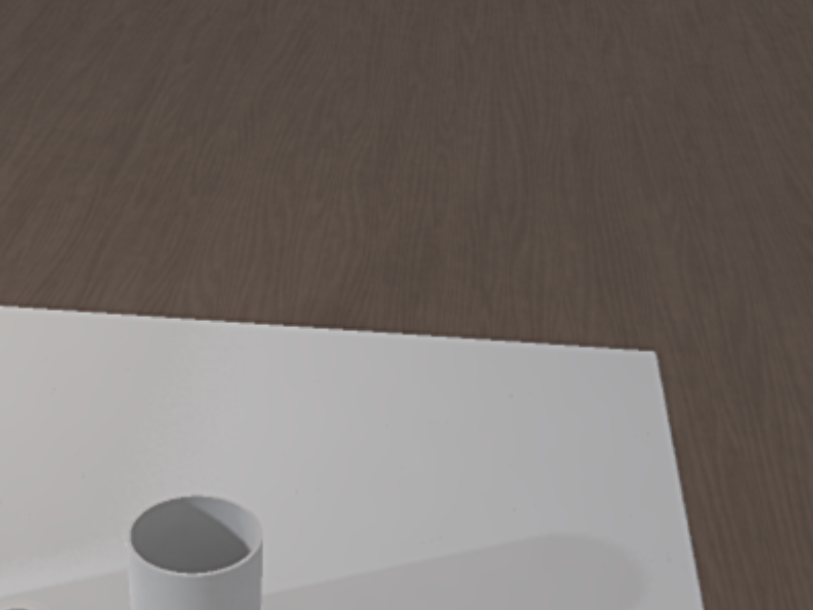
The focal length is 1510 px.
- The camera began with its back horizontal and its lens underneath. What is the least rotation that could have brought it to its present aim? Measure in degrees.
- 62°.
